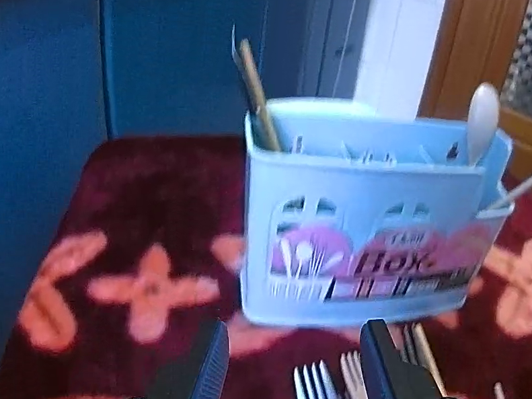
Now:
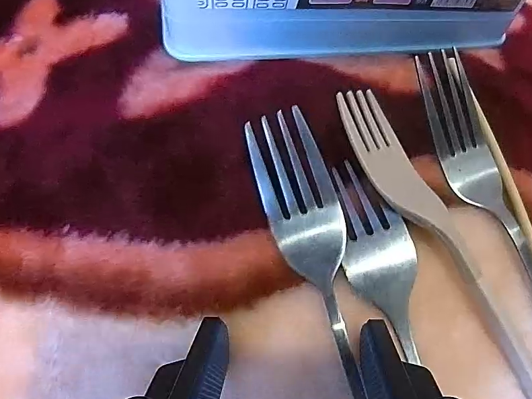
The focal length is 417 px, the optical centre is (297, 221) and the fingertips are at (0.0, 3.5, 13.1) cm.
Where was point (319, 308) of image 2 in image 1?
out of view
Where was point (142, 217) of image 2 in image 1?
out of view
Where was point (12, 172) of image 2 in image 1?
[149, 371]
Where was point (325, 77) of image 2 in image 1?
[337, 341]
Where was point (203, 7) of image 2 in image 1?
[271, 296]
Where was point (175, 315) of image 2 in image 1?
out of view
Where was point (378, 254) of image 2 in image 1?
out of view
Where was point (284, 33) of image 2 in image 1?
[315, 313]
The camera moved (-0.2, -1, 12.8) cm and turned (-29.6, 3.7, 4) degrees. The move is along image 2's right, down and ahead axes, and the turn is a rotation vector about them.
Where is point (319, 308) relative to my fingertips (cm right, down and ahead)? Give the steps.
Match in image 1: out of view, so can't triangulate
Depth ≈ 12.8 cm
Right of the camera = (x − centre x) × depth / focal length = (319 − 297) × 12.8 / 417 = 0.7 cm
Down from the camera = (y − centre y) × depth / focal length = (308 − 221) × 12.8 / 417 = 2.7 cm
Offset = (right, down, depth) − fingertips = (0.7, 2.7, 12.8) − (0.0, 3.5, 13.1) = (0.7, -0.8, -0.3) cm
Would closing now pinch that exact spot? yes
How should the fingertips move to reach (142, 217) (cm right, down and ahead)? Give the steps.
Match in image 1: out of view, so can't triangulate
Depth ≈ 13.1 cm
Right of the camera ≈ -5.1 cm
Down from the camera ≈ -0.1 cm
Offset = (right, down, depth) − fingertips = (-5.1, -0.1, 13.1) − (0.0, 3.5, 13.1) = (-5.1, -3.6, 0.0) cm
Would closing now pinch that exact spot? no
